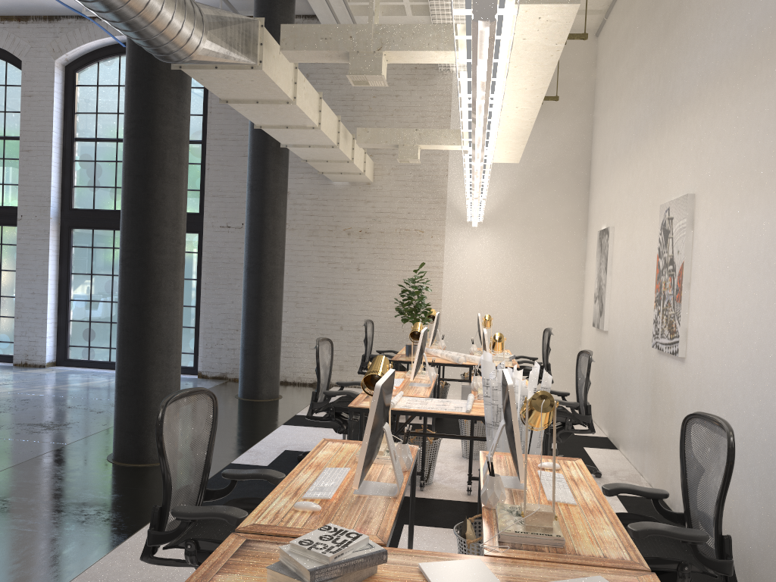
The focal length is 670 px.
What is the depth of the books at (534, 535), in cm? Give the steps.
Edges: (497, 522), (560, 527)
Real span ≈ 23.0 cm
Span in pixels = √((560 - 497)² + (527 - 522)²) = 63 px
Depth = focal length × real span / span in pixels = 670 × 23.0 / 63 = 244.6 cm
